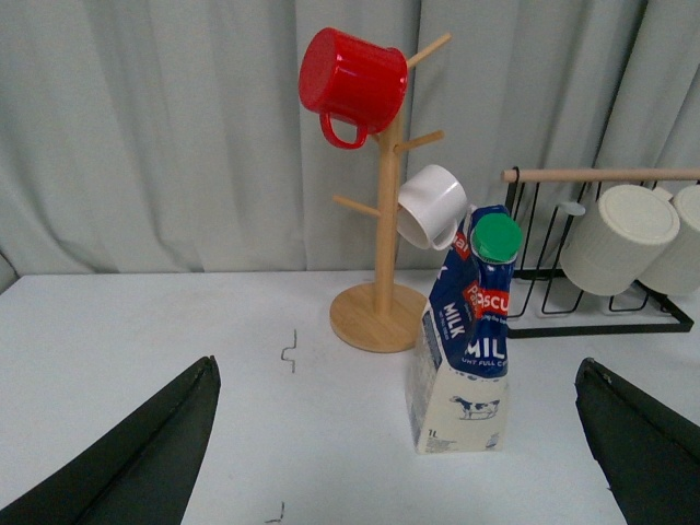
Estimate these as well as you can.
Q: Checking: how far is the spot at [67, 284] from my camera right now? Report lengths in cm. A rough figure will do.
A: 60 centimeters.
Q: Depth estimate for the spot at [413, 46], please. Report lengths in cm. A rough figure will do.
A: Estimated at 45 centimeters.
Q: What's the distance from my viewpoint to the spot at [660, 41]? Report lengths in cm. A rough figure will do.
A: It's about 43 centimeters away.
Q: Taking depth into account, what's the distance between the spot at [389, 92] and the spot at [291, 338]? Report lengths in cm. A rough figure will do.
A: It's about 28 centimeters.
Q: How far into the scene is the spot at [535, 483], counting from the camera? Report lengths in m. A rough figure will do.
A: Maybe 0.34 meters.
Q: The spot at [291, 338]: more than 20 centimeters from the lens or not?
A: Yes.
